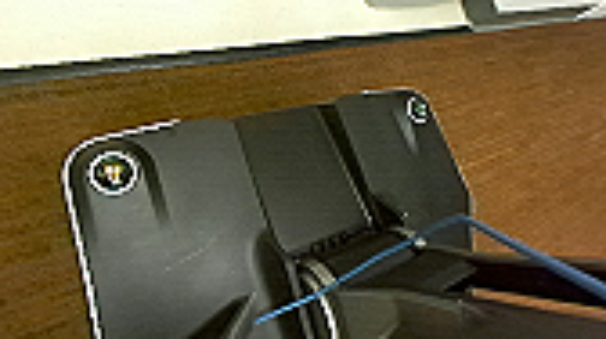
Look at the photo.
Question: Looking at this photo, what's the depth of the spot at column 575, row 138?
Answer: 124.4 centimetres

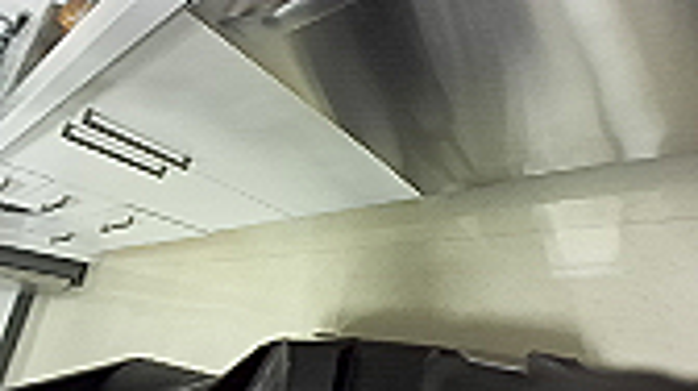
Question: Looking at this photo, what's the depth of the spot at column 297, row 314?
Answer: 125.5 centimetres

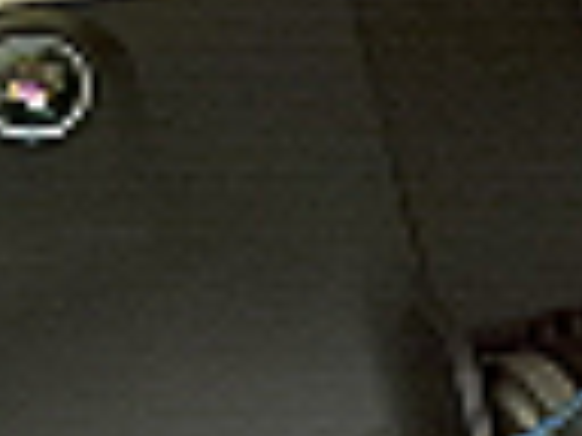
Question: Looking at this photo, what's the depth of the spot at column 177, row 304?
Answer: 42.9 centimetres

